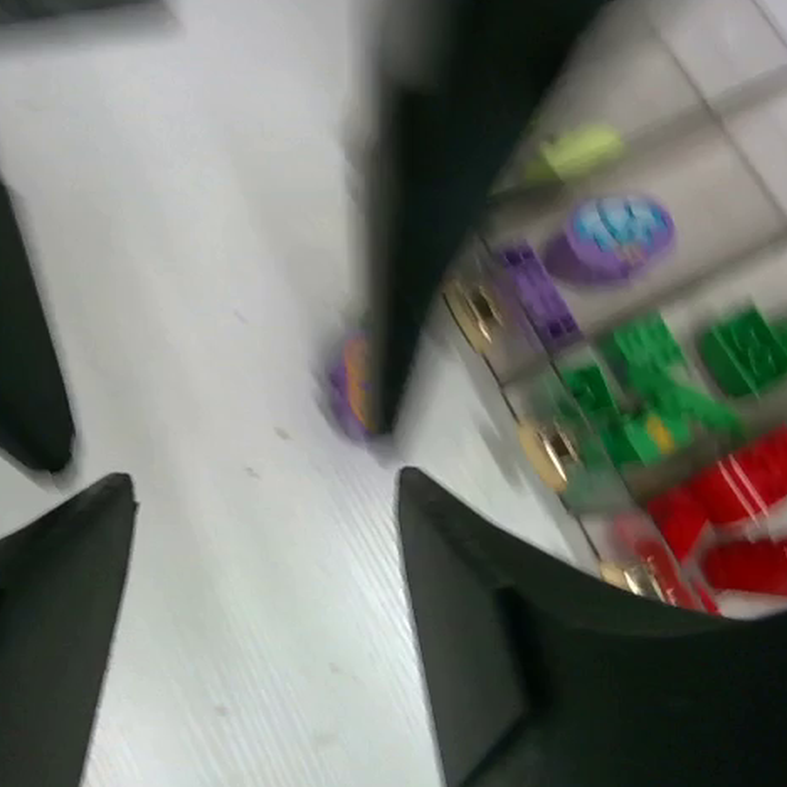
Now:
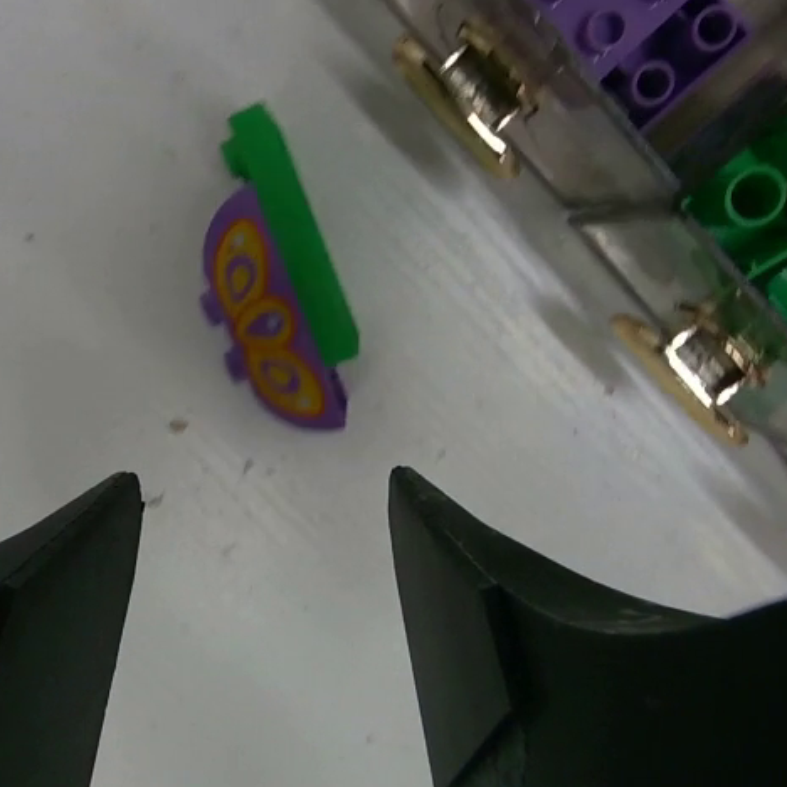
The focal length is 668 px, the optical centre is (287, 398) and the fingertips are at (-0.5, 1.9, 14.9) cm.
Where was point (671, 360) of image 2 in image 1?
[542, 439]
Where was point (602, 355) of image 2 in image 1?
[508, 462]
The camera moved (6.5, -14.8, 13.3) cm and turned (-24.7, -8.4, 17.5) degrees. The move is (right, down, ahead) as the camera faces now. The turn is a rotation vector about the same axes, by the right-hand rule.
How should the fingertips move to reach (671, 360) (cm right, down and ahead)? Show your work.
In image 1: (542, 439)
Lens distortion: small
Corrected for the turn = (542, 439) rotated by (24.7, 8.4, -17.5) degrees = (647, 20)
Shift in y = 20 − 360 = -340 px
Pixels from centre = 20 − 398 = -378 px
Depth = (focal length × move down − pixels from centre × move ahead) ÷ shift = (668 × (-14.8) − (-378) × 13.3) ÷ (-340) = (-9886.4 − (-5027.4)) ÷ (-340) = -4859 ÷ (-340) = 14.3 cm
Right of the camera = (x − centre x) × depth ÷ focal length = (671 − 287) × 14.3 ÷ 668 = 8.2 cm
Down from the camera = (y − centre y) × depth ÷ focal length = (360 − 398) × 14.3 ÷ 668 = -0.8 cm
Offset = (right, down, depth) − fingertips = (8.2, -0.8, 14.3) − (-0.5, 1.9, 14.9) = (8.7, -2.7, -0.6) cm
If I closed now, would that point be between the fingertips? no
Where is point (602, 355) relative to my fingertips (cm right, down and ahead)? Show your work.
In image 1: (508, 462)
Lens distortion: small
Corrected for the turn = (508, 462) rotated by (24.7, 8.4, -17.5) degrees = (609, 64)
Shift in y = 64 − 355 = -291 px
Pixels from centre = 64 − 398 = -334 px
Depth = (focal length × move down − pixels from centre × move ahead) ÷ shift = (668 × (-14.8) − (-334) × 13.3) ÷ (-291) = (-9886.4 − (-4442.2)) ÷ (-291) = -5444.2 ÷ (-291) = 18.7 cm
Right of the camera = (x − centre x) × depth ÷ focal length = (602 − 287) × 18.7 ÷ 668 = 8.8 cm
Down from the camera = (y − centre y) × depth ÷ focal length = (355 − 398) × 18.7 ÷ 668 = -1.2 cm
Offset = (right, down, depth) − fingertips = (8.8, -1.2, 18.7) − (-0.5, 1.9, 14.9) = (9.3, -3.1, 3.8) cm
If I closed now, would that point be between the fingertips? no
